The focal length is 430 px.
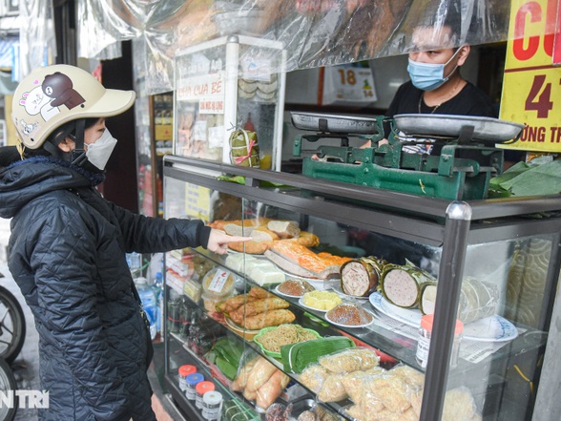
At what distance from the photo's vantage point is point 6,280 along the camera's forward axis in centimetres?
622

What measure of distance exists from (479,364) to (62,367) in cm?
172

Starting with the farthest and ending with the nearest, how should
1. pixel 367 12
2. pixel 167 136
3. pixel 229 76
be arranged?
pixel 167 136, pixel 229 76, pixel 367 12

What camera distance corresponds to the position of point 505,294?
1697 mm

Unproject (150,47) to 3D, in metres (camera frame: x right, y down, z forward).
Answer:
(-1.12, -1.40, 3.70)

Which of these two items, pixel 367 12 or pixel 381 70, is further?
pixel 381 70

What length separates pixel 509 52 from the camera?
6.84 feet

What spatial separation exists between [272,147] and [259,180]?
0.83 metres

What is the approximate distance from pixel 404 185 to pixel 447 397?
0.76 m

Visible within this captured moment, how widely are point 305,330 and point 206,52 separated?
6.61 ft

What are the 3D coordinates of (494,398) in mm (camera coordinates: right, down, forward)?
(865, 760, 1775)

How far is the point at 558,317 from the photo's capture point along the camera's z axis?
5.33 ft

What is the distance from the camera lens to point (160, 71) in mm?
3687

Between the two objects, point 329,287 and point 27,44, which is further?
point 27,44

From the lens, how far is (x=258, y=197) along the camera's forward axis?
2281 mm

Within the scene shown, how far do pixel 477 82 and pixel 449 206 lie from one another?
569 cm

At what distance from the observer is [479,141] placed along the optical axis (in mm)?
1828

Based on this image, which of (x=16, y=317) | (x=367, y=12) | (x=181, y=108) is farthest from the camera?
(x=16, y=317)

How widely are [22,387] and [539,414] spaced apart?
13.0ft

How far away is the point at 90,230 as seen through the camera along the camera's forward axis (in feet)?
5.99

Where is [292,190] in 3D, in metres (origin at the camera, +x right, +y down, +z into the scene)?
(0.06, -0.10, 2.17)

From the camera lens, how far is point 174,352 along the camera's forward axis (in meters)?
3.52

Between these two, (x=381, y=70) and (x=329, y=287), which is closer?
(x=329, y=287)
